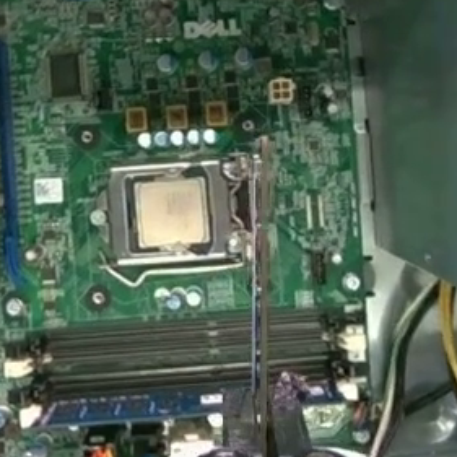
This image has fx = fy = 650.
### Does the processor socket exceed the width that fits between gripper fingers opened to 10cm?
no

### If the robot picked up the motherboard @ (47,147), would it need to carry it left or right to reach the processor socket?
right

